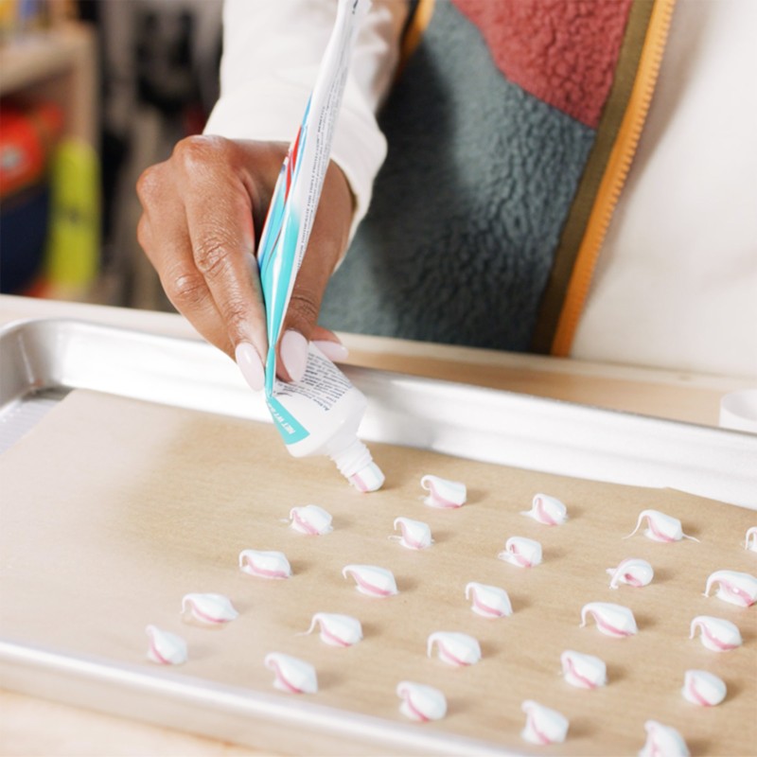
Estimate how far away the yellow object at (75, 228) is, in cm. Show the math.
Opposite edges: (80, 138), (70, 298)
Physical span ~ 23.9 cm
Span in pixels = sqrt((80 - 70)**2 + (298 - 138)**2) = 160 px
Focal length ~ 1010 px
Depth = focal length * physical span / span in pixels = 1010 * 23.9 / 160 = 150.9 cm
